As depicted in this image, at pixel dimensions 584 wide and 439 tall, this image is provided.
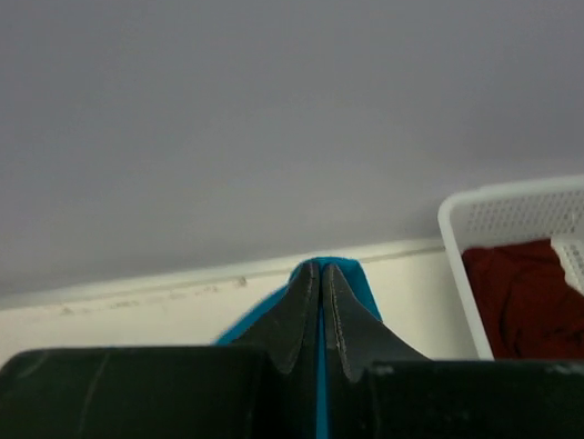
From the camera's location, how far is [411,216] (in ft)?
1.831

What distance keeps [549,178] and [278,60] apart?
37.7 centimetres

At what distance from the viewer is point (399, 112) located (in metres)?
0.399

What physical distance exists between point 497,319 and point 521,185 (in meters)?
0.164

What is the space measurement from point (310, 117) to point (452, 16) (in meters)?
0.142

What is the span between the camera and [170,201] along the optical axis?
1.582 ft

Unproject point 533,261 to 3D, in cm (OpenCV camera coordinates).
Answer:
(31.8, 5.6, 55.0)

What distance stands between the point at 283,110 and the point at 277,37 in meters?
0.073

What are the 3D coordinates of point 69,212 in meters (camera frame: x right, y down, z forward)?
(-0.236, -0.007, 0.481)

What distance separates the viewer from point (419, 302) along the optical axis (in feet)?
1.820

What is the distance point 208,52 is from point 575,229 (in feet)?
1.726

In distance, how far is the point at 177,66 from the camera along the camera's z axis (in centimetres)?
33.7

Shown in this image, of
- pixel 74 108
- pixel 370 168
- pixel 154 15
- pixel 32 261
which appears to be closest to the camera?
pixel 154 15

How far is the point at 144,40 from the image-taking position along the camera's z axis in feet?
1.038

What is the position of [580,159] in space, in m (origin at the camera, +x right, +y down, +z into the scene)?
(0.341, -0.071, 0.489)

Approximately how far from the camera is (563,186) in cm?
50.9

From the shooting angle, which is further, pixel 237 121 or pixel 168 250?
pixel 168 250

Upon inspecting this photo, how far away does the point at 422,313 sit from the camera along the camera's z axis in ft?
1.793

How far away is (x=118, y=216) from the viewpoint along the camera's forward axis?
1.618ft

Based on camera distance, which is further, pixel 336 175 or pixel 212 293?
pixel 212 293

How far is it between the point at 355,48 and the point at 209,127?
0.145m

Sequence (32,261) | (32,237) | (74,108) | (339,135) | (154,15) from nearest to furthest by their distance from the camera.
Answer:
(154,15) → (74,108) → (339,135) → (32,237) → (32,261)

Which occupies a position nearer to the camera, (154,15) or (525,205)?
(154,15)
